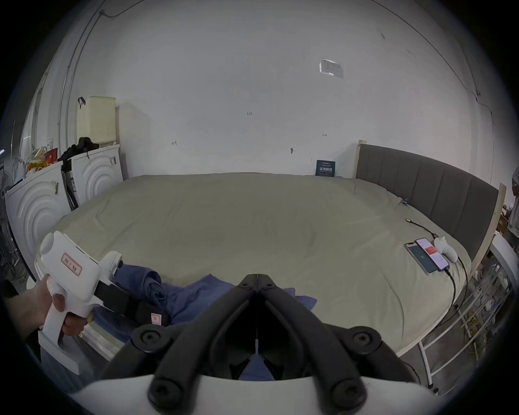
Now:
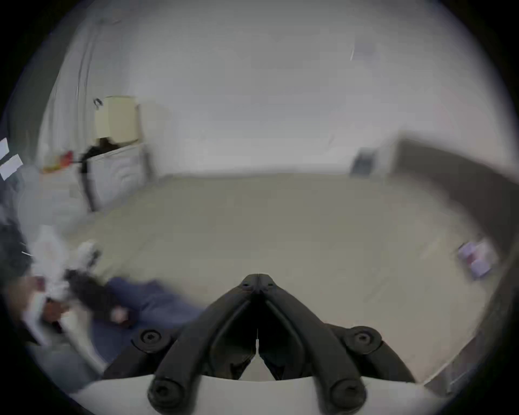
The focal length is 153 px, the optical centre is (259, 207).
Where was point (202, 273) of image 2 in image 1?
[163, 254]
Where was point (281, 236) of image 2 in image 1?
[233, 223]
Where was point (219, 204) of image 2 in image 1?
[186, 199]
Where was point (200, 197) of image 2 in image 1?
[170, 194]
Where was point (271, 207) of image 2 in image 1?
[231, 200]
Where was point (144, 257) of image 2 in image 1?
[120, 245]
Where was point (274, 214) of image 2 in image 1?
[232, 206]
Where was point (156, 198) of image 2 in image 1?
[132, 196]
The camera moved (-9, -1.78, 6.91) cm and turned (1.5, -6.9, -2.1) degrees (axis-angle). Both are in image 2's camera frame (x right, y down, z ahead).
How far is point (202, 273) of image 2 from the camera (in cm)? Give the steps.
Match in image 1: (163, 254)
Lens distortion: too large to triangulate
Depth ~ 29.1 cm
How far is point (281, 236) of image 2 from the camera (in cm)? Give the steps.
Match in image 1: (233, 223)
Lens distortion: small
With the camera's turn undone = (233, 223) rotated by (-1.5, 6.9, 2.1) degrees = (251, 226)
Shift in x = 251 - 281 = -30 px
Pixels from centre = 251 - 259 = -8 px
Depth = (focal length * move right - pixels from centre * move ahead) / shift = (153 * (-9) - (-8) * 6.91) / (-30) = (-1377 - (-55.28)) / (-30) = -1321.72 / (-30) = 44.1 cm
